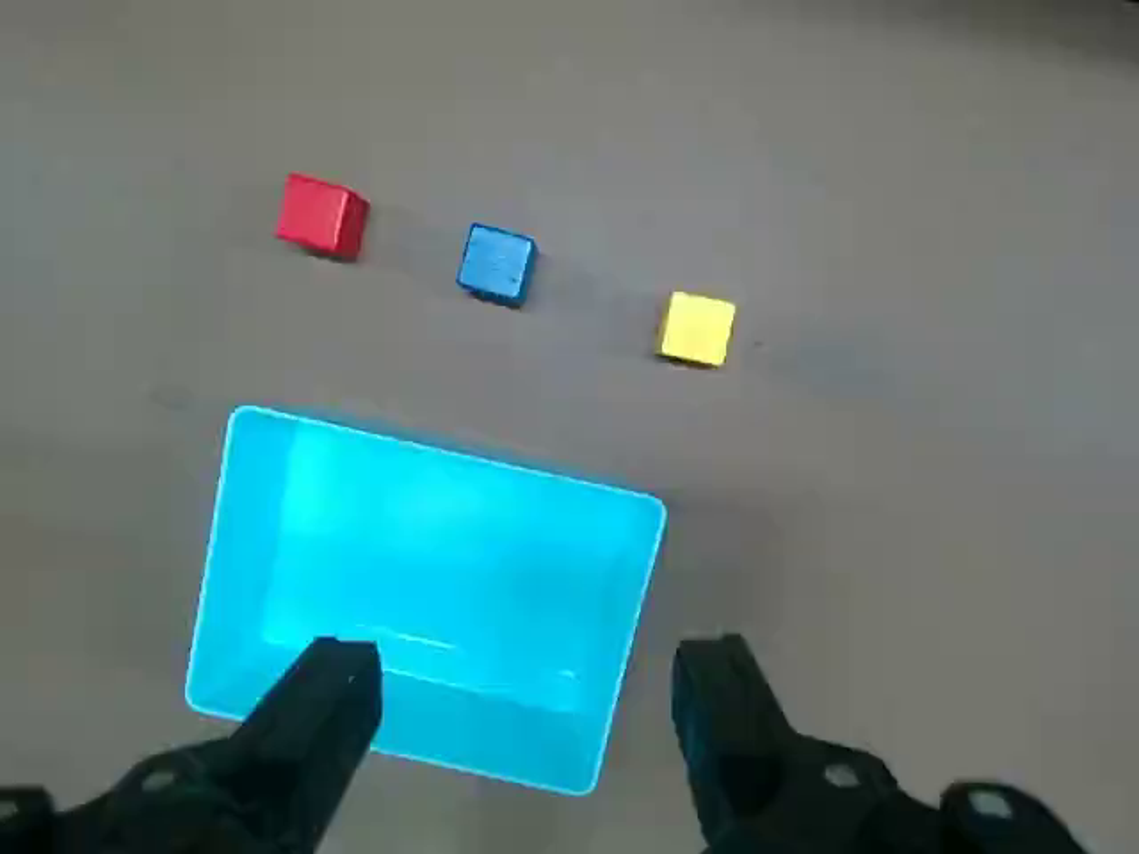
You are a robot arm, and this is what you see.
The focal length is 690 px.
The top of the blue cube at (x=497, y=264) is 5.2 centimeters above the tabletop.
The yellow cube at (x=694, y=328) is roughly 5.2 centimeters across.
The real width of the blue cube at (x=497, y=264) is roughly 5.2 centimeters.
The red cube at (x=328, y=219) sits 52.0 centimeters from the camera.
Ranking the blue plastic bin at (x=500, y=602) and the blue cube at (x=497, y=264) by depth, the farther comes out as the blue plastic bin.
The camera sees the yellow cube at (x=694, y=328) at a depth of 52.8 centimeters.
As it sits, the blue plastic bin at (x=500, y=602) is 8.7 centimeters tall.
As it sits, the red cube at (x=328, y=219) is 4.8 centimeters tall.
